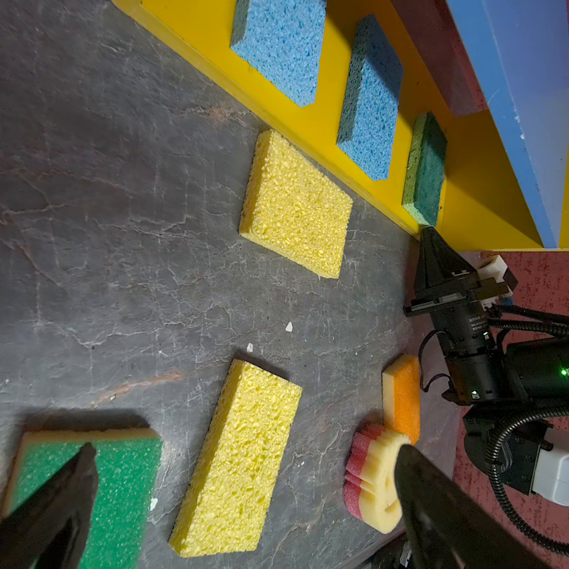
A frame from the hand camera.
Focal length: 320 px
Question: From the tips of the fingers, how far is it to the green sponge at pixel column 425, row 176?
Answer: 406 millimetres

Question: How far left/right must the TCP travel to sit in line with the board sponge at pixel column 219, row 524?
Answer: left: 17 millimetres

Question: sideways move needed to align with the blue sponge at pixel column 279, row 28?
Answer: right: 26 millimetres

Question: How much more must the gripper move forward for its fingers to be level with the blue sponge at pixel column 279, row 28?
Answer: 207 millimetres

